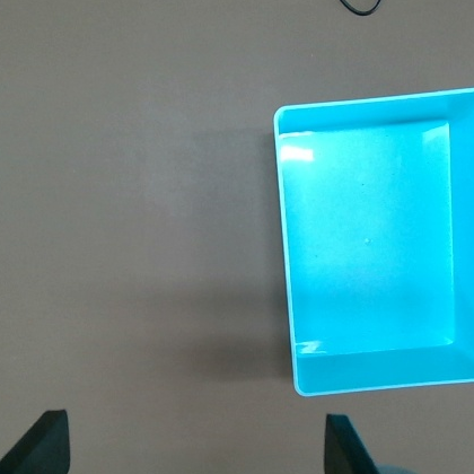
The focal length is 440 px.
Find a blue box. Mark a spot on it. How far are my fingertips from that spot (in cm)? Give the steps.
Where the fingertips would meet: at (200, 424), depth ≈ 16.4 cm
Blue box: at (393, 180), depth ≈ 56.0 cm
Ahead = object depth - fingertip depth = 56.0 - 16.4 = 39.6 cm
Right of the fingertips ≈ 22.1 cm
Down from the fingertips ≈ -17.0 cm
Total distance = √(ahead² + right² + down²) = √(39.6² + 22.1² + (-17.0)²) = 48.4 cm
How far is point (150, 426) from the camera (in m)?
0.603
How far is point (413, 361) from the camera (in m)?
0.547
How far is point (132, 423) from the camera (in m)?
0.603
